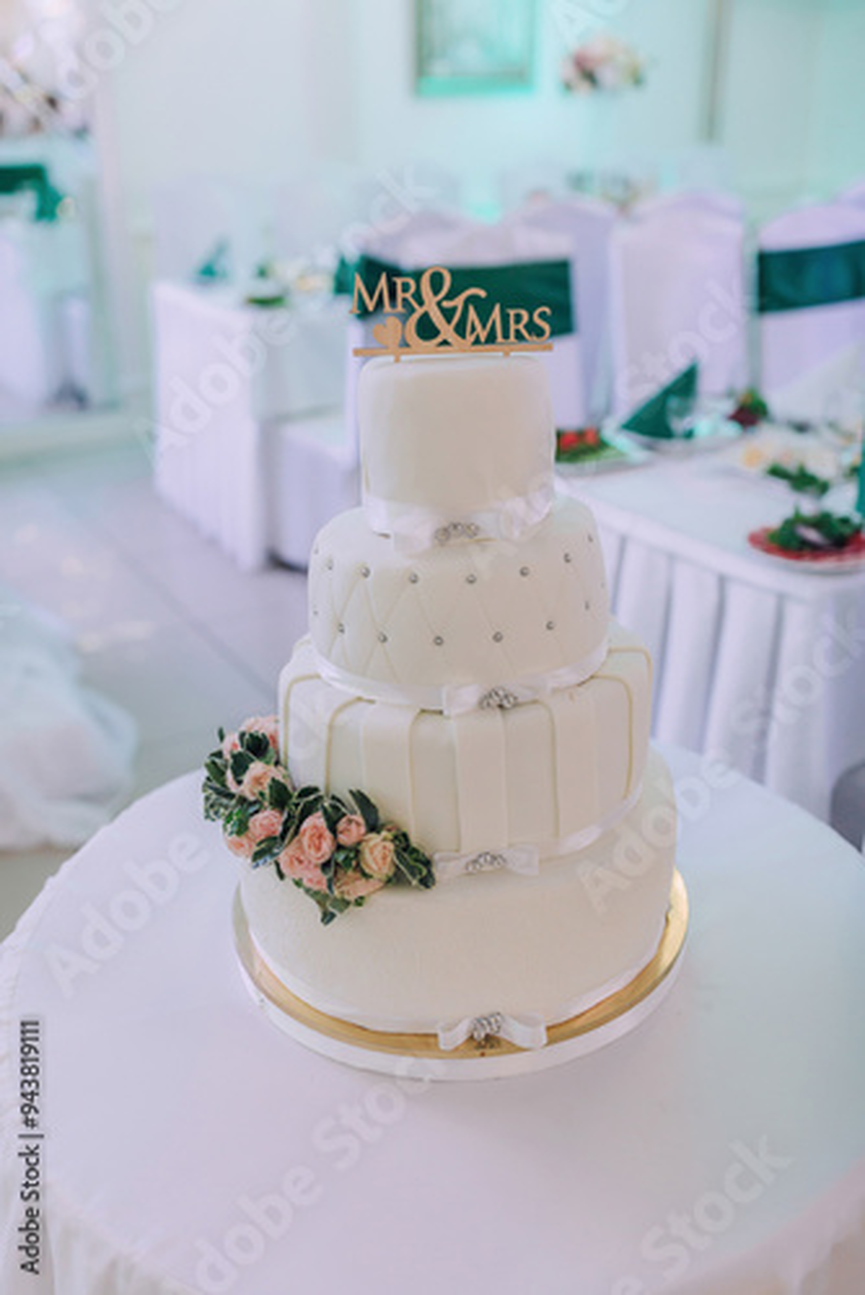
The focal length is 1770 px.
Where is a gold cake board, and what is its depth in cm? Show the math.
Position in the image: (472, 1052)
Opposite edges: (280, 1026), (664, 995)
Size in the image = √((664 - 280)² + (1026 - 995)²) = 385 px
Real size ≈ 30.2 cm
Distance = focal length · real size / size in the image = 1770 · 30.2 / 385 = 138.8 cm
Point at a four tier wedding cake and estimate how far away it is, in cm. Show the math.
Position in the image: (464, 739)
Opposite edges: (464, 356), (464, 1050)
Size in the image = 1050 - 356 = 694 px
Real size ≈ 52.6 cm
Distance = focal length · real size / size in the image = 1770 · 52.6 / 694 = 134.2 cm
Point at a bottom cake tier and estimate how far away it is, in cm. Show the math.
Position in the image: (480, 933)
Opposite edges: (278, 975), (666, 897)
Size in the image = √((666 - 278)² + (975 - 897)²) = 396 px
Real size ≈ 30.6 cm
Distance = focal length · real size / size in the image = 1770 · 30.6 / 396 = 136.8 cm
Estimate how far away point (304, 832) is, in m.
1.317
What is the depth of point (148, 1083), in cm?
136.0
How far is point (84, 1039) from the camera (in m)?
1.402
